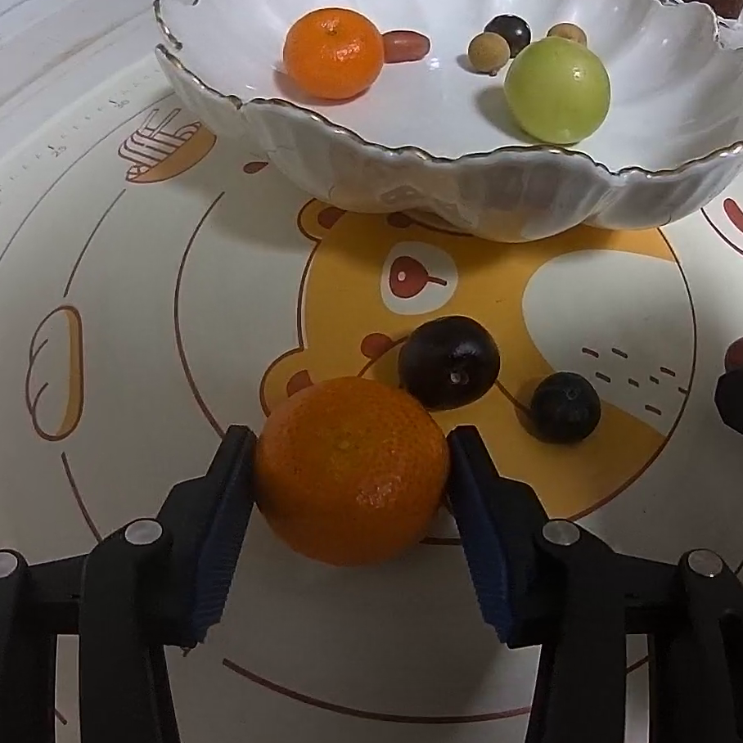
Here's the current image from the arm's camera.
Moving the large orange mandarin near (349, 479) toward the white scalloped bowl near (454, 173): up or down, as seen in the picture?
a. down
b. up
b. up
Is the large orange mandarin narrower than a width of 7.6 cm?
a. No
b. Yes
b. Yes
